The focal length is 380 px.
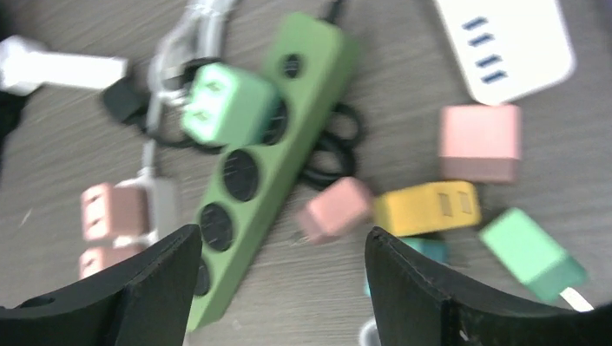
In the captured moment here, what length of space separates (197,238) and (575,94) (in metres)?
0.23

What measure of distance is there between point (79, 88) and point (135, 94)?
0.13 metres

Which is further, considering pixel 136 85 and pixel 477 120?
pixel 136 85

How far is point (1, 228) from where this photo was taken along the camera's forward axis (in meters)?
0.45

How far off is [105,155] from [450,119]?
0.34 meters

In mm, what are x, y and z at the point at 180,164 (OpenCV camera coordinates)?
(-117, -8, 343)

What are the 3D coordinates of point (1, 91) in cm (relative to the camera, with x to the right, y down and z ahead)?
(-35.9, -9.6, 42.4)

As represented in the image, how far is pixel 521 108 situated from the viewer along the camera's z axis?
237 mm

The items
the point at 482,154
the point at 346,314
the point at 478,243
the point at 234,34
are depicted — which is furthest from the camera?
the point at 234,34

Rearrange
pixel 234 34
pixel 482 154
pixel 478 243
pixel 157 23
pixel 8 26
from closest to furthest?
1. pixel 482 154
2. pixel 478 243
3. pixel 234 34
4. pixel 157 23
5. pixel 8 26

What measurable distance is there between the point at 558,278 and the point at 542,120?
0.313 ft

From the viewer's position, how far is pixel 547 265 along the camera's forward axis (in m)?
0.19

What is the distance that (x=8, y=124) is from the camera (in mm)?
449

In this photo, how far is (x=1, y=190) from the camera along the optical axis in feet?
1.51

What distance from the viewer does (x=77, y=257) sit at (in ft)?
1.28

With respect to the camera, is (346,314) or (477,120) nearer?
(477,120)

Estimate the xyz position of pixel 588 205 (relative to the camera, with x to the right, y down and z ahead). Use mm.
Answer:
(160, 19, 218)

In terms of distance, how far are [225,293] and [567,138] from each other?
25.1 cm

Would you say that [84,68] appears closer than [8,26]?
Yes

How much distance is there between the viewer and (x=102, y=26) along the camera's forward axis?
1.334 ft

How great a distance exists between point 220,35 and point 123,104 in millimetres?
108

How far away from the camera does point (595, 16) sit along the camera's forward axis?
0.23m

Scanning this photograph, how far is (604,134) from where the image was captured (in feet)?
0.72
